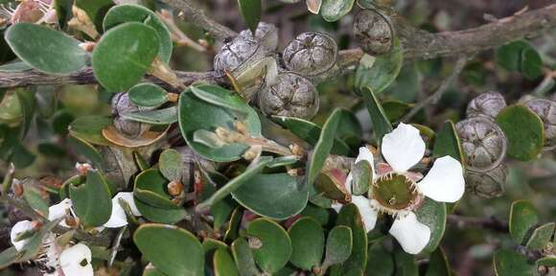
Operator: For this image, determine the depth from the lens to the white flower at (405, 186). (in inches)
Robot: 6.4 in.
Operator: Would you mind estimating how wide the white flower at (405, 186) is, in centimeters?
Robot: 1.7 cm.
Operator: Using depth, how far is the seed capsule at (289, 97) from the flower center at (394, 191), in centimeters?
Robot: 2.1 cm.
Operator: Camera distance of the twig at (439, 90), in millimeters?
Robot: 203 mm.
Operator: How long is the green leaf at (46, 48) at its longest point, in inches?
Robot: 0.5 in.
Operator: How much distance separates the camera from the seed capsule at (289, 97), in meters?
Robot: 0.161 m.
